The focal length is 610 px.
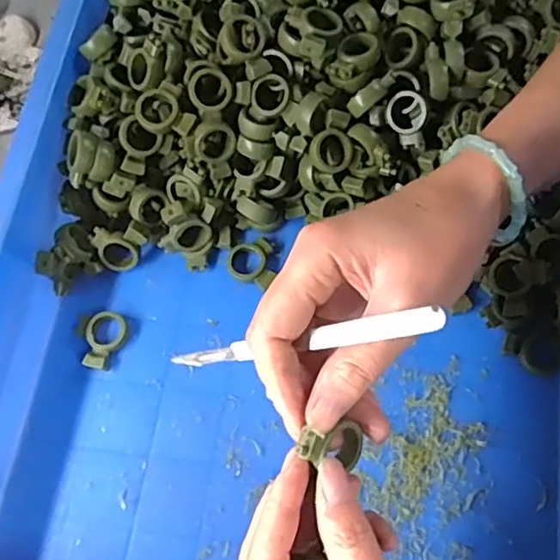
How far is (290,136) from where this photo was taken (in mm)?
382

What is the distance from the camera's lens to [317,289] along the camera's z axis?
25.3 cm

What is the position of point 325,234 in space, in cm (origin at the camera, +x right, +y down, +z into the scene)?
(1.9, -1.9, 25.4)

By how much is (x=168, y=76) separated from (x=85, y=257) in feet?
0.429

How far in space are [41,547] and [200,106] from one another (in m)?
0.285

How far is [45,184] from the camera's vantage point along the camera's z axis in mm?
409

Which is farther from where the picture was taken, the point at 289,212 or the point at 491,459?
the point at 289,212

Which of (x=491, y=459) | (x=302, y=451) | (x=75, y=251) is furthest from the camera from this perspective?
(x=75, y=251)

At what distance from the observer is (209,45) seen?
0.403 m

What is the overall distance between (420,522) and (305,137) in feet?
0.796

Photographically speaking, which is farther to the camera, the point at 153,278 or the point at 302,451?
the point at 153,278

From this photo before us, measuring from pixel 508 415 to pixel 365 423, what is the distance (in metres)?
0.148

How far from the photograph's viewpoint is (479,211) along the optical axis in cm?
25.8

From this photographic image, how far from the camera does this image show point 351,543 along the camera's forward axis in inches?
9.44

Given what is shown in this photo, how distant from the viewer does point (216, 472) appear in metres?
0.381

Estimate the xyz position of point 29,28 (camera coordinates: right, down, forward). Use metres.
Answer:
(-0.201, -0.204, 0.515)

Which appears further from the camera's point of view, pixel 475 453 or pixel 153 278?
pixel 153 278

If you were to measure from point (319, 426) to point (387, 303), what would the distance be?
57 mm

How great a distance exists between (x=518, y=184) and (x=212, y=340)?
0.738ft

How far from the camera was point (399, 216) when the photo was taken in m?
0.254

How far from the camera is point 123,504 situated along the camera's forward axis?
1.256ft

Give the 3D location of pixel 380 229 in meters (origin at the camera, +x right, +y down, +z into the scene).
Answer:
(0.042, -0.021, 0.251)

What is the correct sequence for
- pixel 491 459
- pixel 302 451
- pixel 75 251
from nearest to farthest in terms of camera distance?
pixel 302 451 < pixel 491 459 < pixel 75 251
